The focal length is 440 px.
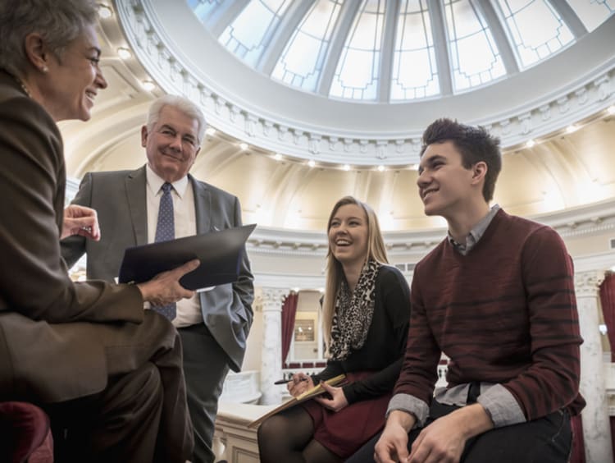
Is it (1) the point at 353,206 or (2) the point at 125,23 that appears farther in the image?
(2) the point at 125,23

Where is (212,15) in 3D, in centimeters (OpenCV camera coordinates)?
(-203, -462, 945)

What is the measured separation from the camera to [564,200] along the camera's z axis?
10.5 meters

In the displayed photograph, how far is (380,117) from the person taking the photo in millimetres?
11672

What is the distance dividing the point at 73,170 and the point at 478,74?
387 inches

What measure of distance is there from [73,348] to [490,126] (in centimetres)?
1105

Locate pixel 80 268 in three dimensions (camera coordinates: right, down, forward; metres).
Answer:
(-3.90, 0.63, 7.60)

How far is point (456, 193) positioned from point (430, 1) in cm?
1138

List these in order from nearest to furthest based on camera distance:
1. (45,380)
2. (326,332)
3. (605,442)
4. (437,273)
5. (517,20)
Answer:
(45,380) → (437,273) → (326,332) → (605,442) → (517,20)

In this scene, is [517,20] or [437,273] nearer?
[437,273]

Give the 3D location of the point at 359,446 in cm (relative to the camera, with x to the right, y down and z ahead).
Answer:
(21, 88, 181)

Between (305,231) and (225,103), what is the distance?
3.75 metres

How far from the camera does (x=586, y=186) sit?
33.4ft

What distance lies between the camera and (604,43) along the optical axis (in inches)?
346

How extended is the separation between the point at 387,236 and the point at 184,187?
32.4ft

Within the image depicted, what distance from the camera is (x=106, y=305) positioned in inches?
44.2

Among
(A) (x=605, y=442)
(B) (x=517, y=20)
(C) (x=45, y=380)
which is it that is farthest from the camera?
(B) (x=517, y=20)

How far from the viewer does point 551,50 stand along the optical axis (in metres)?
10.3

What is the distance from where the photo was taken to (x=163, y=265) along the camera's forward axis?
4.40ft

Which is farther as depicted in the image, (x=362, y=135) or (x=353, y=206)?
(x=362, y=135)

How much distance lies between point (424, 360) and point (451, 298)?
275 millimetres

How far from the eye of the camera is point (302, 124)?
10938 mm

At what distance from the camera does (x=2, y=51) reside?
114cm
